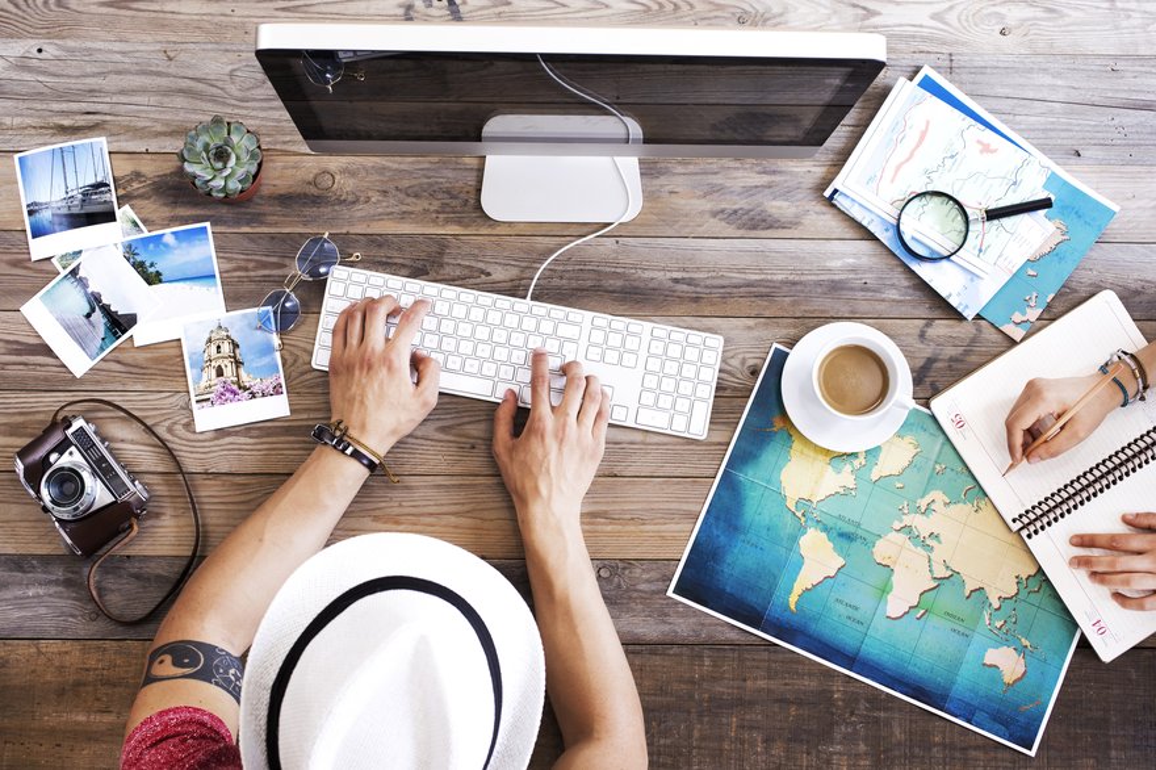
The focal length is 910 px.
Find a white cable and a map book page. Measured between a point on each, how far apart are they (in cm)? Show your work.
White cable: pixel (615, 162), depth ≈ 99.6 cm
Map book page: pixel (882, 570), depth ≈ 99.3 cm
Gap in the image plane ≈ 53.4 cm
Depth gap = 99.6 − 99.3 = 0.3 cm
Distance = √(gap in the image plane² + depth gap²) = √(53.4² + 0.3²) = 53.4 cm
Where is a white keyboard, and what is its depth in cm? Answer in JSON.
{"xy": [518, 329], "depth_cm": 99.2}
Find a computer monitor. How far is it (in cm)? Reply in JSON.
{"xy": [566, 97], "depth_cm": 81.9}
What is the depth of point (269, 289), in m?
1.021
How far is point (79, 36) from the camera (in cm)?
104.2
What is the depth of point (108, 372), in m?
1.015
